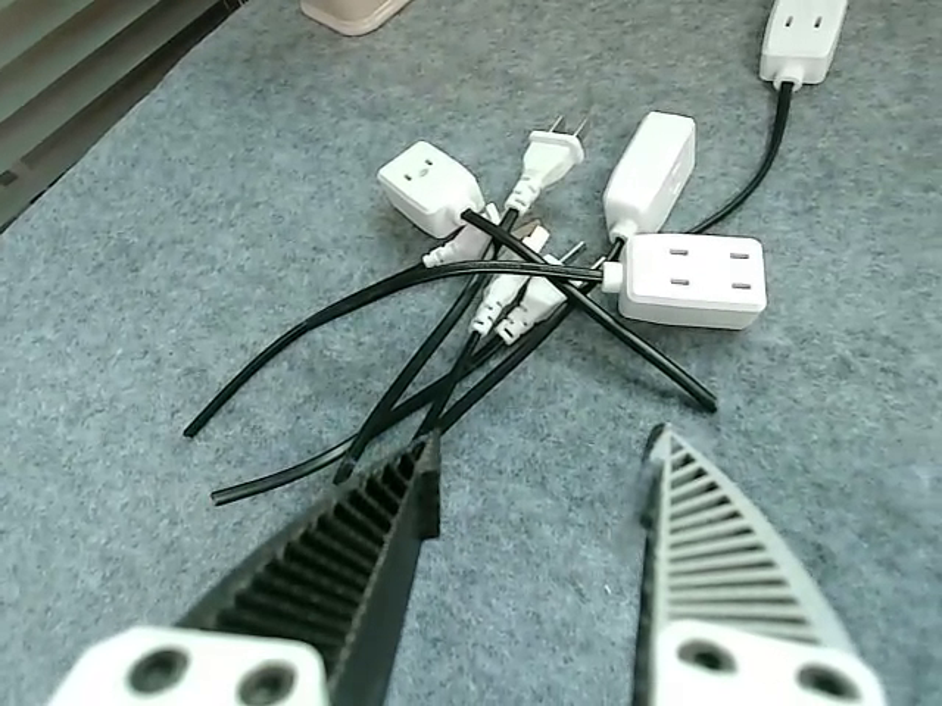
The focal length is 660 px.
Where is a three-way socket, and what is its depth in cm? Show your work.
Position in the image: (691, 281)
Opposite edges: (604, 276), (764, 284)
Size in pixels = √((764 - 604)² + (284 - 276)²) = 160 px
Real size ≈ 5.7 cm
Depth = focal length · real size / size in pixels = 660 · 5.7 / 160 = 23.5 cm
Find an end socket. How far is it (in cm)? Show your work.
Position in the image: (802, 30)
Opposite edges: (764, 31), (833, 50)
Size in pixels = √((833 - 764)² + (50 - 31)²) = 72 px
Real size ≈ 3.4 cm
Depth = focal length · real size / size in pixels = 660 · 3.4 / 72 = 31.2 cm
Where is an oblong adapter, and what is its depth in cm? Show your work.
Position in the image: (648, 161)
Opposite edges: (620, 162), (678, 193)
Size in pixels = √((678 - 620)² + (193 - 162)²) = 66 px
Real size ≈ 3.0 cm
Depth = focal length · real size / size in pixels = 660 · 3.0 / 66 = 30.0 cm
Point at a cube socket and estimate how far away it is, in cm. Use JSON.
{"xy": [429, 183], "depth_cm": 29.8}
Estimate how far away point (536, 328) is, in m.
0.266
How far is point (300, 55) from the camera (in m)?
0.433
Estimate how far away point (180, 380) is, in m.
0.309
